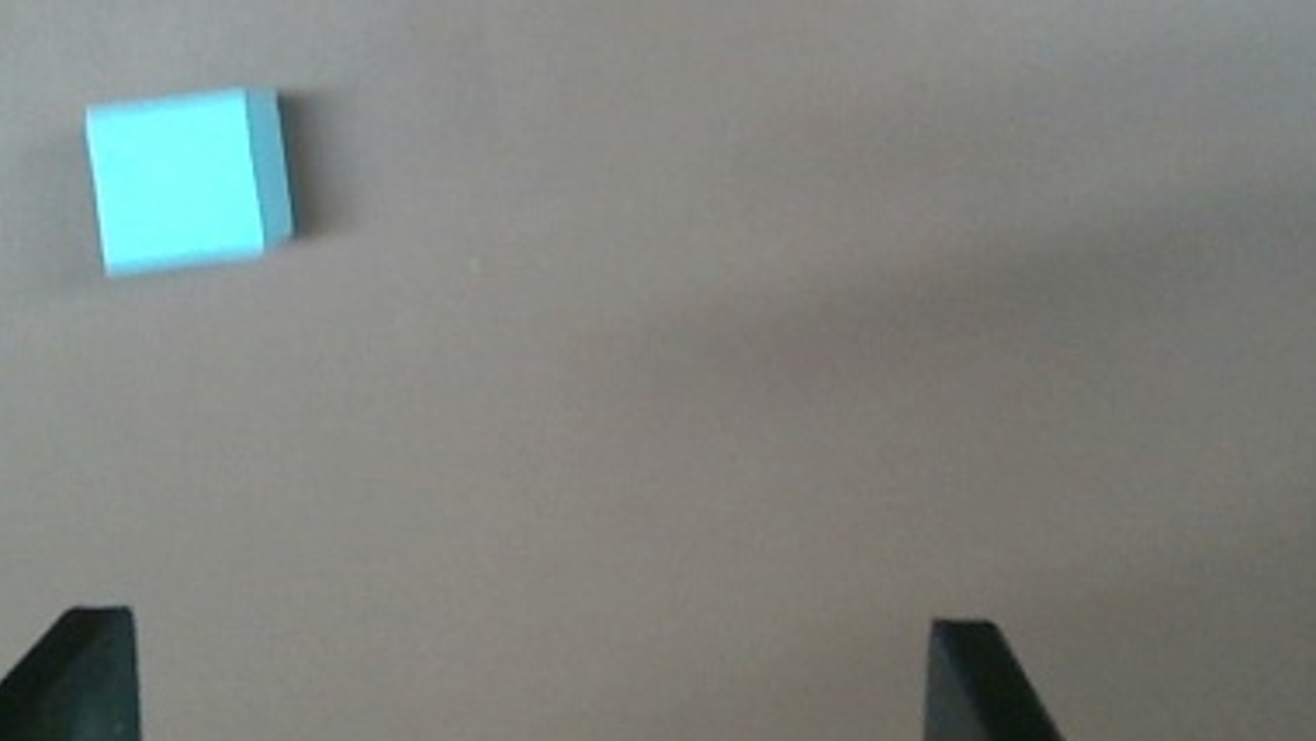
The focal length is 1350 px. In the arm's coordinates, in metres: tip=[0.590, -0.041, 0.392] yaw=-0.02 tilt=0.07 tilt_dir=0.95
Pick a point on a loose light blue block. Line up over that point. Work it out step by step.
Loose light blue block: pixel (185, 178)
Where the gripper would land: (558, 305)
Gap right in the image ≈ -0.135 m
Gap up in the image ≈ 0.057 m
Image right, in the arm's axes = (cos(yaw), sin(yaw)) = (cos(-0.02), sin(-0.02)) = (1.000, -0.020)
Image up, in the arm's axes = (-sin(yaw), cos(yaw)) = (0.020, 1.000)
Move = gap right × image right + gap up × image up = -0.135 × (1.000, -0.020) + 0.057 × (0.020, 1.000) = (-0.134, 0.060) m
Goal = tip + move = (0.590, -0.041) + (-0.134, 0.060) = (0.456, 0.019) m
Distance to move = √((-0.134)² + 0.060²) = 0.147 m
Already lined up (within 0.02 m)? 0.147 ≥ 0.02, so no
